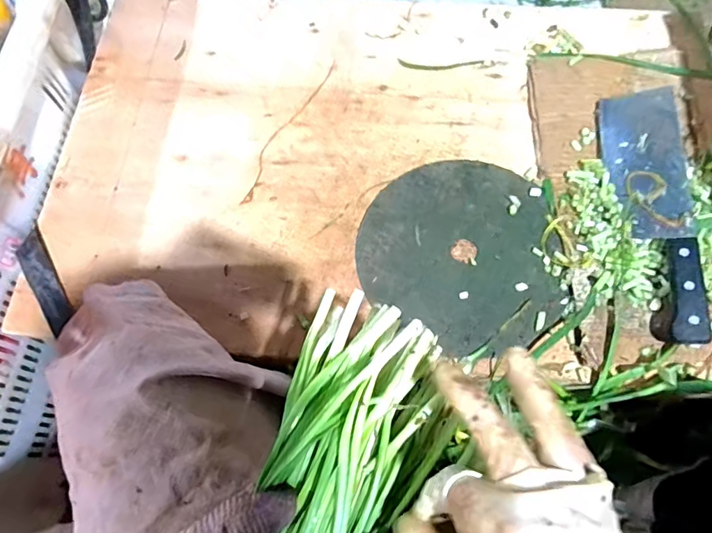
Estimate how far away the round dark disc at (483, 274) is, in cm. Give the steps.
Edge pixels: (362, 290), (565, 291)
True span ≈ 20.4 cm
Span in the image = sqrt((565 - 362)^2 + (291 - 290)^2) = 203 px
Focal length ≈ 470 px
Depth = focal length * true span / span in the image = 470 * 20.4 / 203 = 47.2 cm
